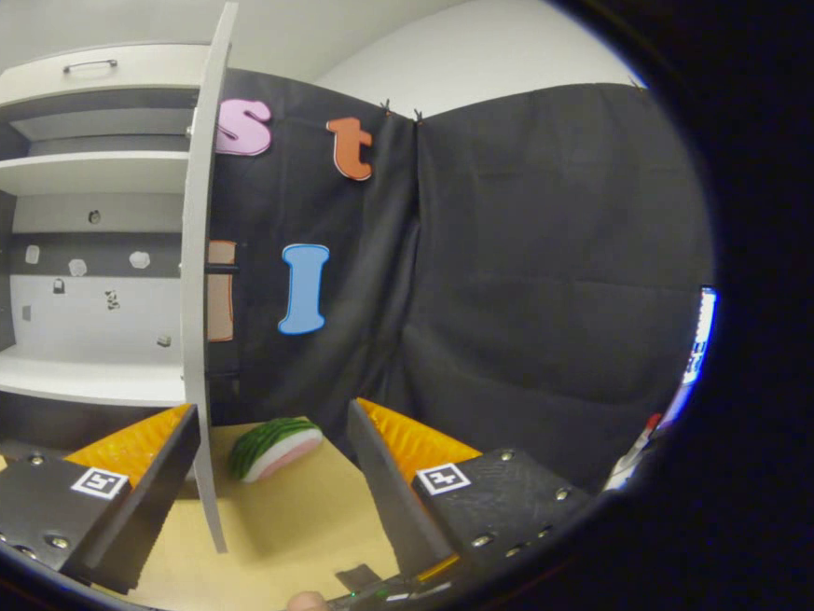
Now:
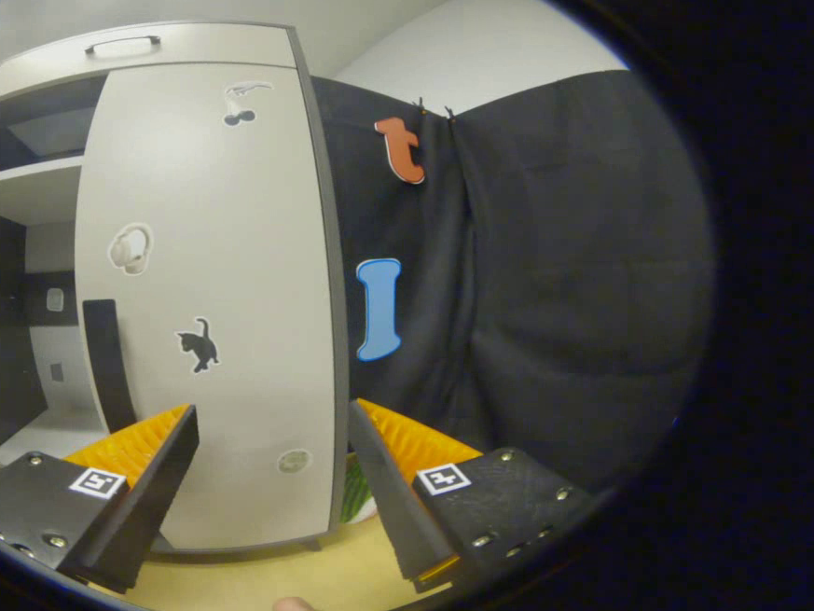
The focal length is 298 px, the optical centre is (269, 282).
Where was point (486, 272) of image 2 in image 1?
[423, 269]
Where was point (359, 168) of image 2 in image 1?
[301, 162]
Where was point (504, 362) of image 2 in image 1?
[432, 356]
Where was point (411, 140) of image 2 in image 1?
[364, 139]
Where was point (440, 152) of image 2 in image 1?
[396, 152]
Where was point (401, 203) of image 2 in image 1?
[342, 197]
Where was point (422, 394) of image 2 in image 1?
[344, 373]
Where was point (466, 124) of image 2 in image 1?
[430, 127]
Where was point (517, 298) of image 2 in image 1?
[450, 296]
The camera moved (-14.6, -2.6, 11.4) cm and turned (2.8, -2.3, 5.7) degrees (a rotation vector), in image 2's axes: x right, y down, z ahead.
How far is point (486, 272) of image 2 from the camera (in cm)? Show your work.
Match in image 1: (423, 269)
Lens distortion: too large to triangulate
Estimated depth ≈ 78.6 cm
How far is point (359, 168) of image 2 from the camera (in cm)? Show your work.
Match in image 1: (301, 162)
Lens distortion: too large to triangulate
Estimated depth ≈ 72.2 cm
